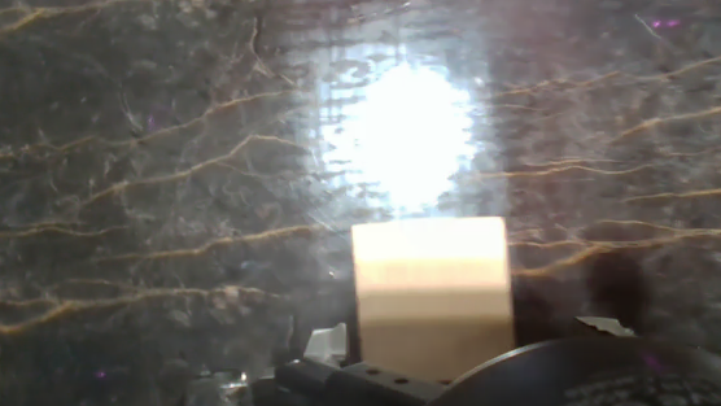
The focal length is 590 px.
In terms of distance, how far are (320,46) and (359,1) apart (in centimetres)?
2.9

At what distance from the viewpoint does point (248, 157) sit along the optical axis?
0.289 meters

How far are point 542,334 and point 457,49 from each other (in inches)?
5.59

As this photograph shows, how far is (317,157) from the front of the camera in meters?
0.287

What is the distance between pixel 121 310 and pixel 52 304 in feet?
0.114

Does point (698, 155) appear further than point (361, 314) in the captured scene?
Yes

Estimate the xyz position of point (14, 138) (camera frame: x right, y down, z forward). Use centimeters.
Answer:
(-17.4, -3.3, 29.4)

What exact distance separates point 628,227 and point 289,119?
0.556 feet

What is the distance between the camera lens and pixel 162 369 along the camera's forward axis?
0.286 meters

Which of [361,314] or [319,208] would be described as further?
[319,208]

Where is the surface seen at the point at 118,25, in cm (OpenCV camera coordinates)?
(-12.2, -8.9, 29.5)

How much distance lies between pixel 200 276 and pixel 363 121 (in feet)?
0.363

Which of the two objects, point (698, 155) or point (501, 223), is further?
point (698, 155)

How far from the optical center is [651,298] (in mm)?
277

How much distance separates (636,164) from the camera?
0.280m

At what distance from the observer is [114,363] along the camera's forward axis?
287 mm

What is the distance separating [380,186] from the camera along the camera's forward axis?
286 mm

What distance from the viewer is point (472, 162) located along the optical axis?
0.932 feet

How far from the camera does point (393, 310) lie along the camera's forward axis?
22.3cm

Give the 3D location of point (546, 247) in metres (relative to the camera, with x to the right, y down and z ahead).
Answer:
(0.088, 0.021, 0.281)

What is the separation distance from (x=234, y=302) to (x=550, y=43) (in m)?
0.198
